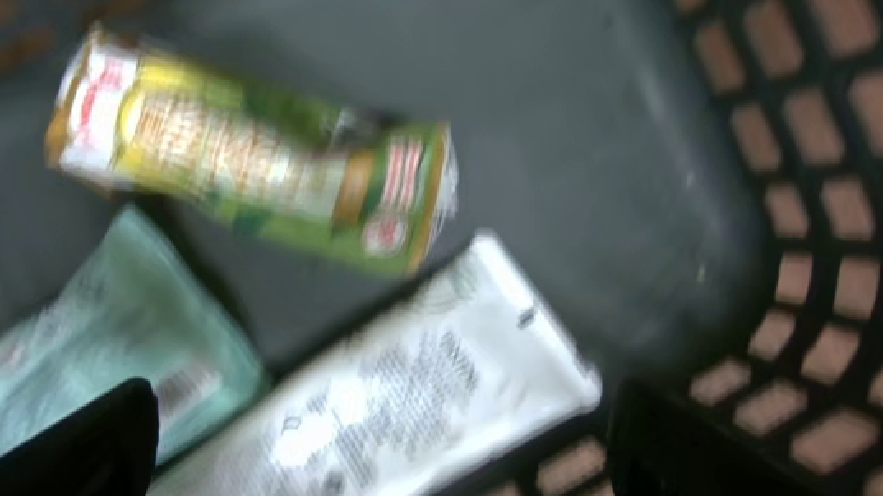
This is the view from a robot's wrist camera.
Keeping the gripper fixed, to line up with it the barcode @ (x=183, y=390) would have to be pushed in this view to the right.
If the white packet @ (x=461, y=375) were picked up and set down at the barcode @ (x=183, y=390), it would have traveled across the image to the left.
